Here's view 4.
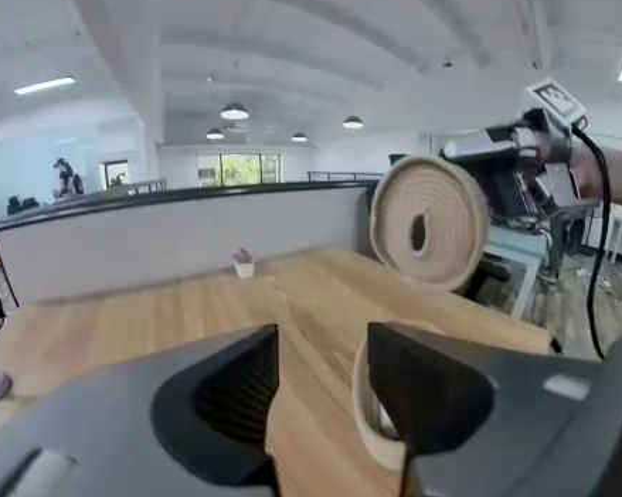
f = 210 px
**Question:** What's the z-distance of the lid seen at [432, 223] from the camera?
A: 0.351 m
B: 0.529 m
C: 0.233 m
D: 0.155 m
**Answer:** C: 0.233 m

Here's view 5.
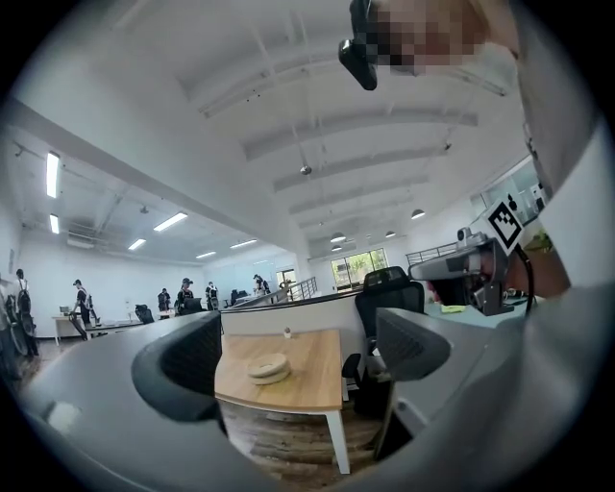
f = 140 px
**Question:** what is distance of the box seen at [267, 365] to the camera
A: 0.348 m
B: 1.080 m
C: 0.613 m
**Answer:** C: 0.613 m

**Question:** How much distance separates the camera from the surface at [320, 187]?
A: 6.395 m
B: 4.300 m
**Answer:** B: 4.300 m

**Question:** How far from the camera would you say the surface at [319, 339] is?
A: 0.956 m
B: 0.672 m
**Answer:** A: 0.956 m

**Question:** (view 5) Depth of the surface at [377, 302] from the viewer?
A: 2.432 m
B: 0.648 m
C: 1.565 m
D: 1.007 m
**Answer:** D: 1.007 m

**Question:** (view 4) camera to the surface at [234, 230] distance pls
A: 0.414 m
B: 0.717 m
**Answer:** B: 0.717 m

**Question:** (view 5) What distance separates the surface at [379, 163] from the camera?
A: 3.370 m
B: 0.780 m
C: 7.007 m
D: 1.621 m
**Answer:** A: 3.370 m

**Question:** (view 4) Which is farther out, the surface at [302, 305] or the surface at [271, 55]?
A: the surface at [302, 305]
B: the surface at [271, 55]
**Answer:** B: the surface at [271, 55]

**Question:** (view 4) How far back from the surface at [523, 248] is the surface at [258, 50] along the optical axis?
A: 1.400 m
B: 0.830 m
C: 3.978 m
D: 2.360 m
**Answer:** D: 2.360 m

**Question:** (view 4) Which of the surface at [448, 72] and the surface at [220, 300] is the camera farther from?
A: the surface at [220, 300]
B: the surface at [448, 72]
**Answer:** B: the surface at [448, 72]

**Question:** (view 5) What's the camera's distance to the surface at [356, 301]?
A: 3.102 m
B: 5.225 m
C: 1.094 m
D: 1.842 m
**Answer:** C: 1.094 m

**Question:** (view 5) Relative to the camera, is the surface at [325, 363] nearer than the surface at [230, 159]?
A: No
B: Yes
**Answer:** B: Yes

